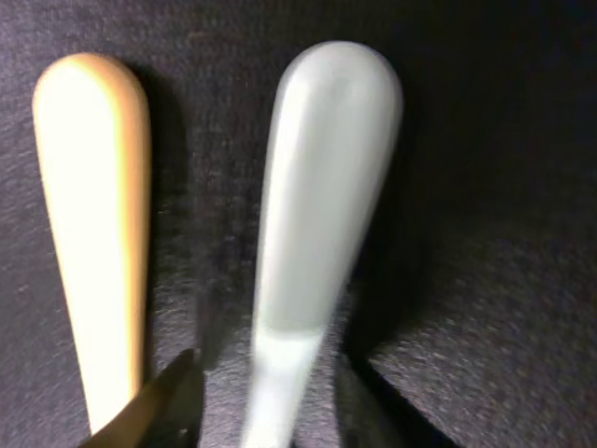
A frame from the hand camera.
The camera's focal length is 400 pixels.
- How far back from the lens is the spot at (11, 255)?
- 93 millimetres
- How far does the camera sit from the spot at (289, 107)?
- 76 millimetres
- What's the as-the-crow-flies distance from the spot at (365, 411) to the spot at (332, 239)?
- 32 millimetres
